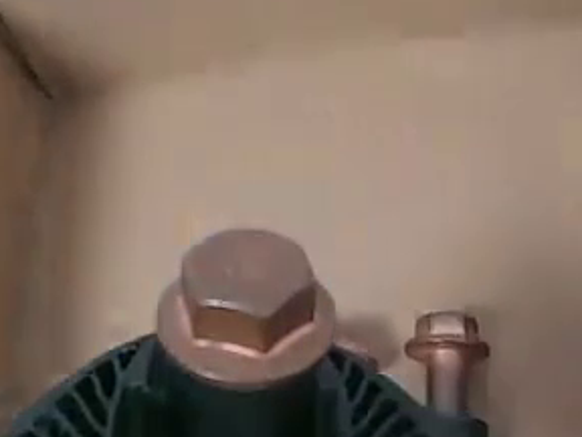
<question>Find the distance between the cardboard box at (494,130) and the camera. No need to be exact. Reply in plain English.</question>
<answer>Its depth is about 27 centimetres.</answer>
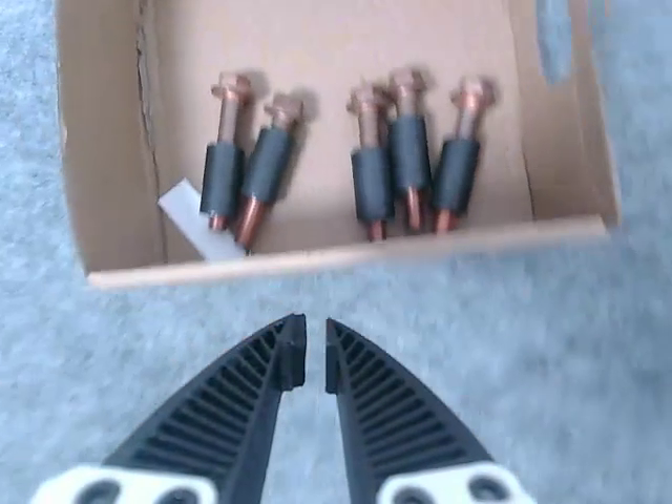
<question>Find the distance between the cardboard box at (347,260) and the camera. No need to be exact. Reply in plain English.</question>
<answer>Its depth is about 17 centimetres.</answer>
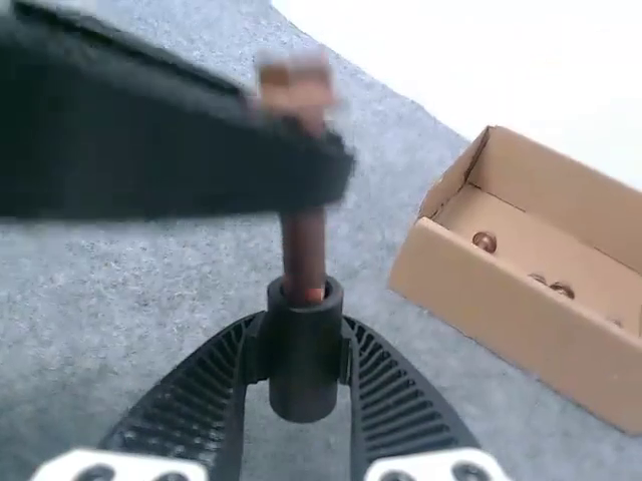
<question>Find the distance between the sleeve at (302,372) and the camera. No need to be exact. Reply in plain English.</question>
<answer>Its depth is about 11 centimetres.</answer>
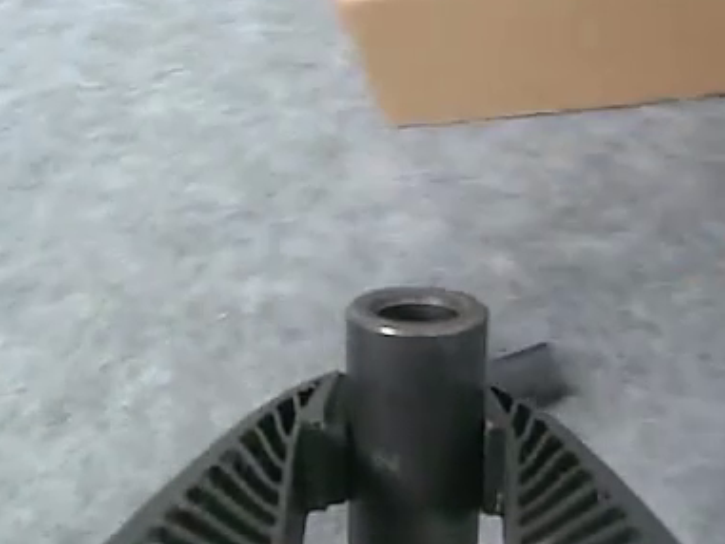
<question>Find the distance between the sleeve at (413,375) and the camera. No need to be exact. Reply in plain English.</question>
<answer>Its depth is about 12 centimetres.</answer>
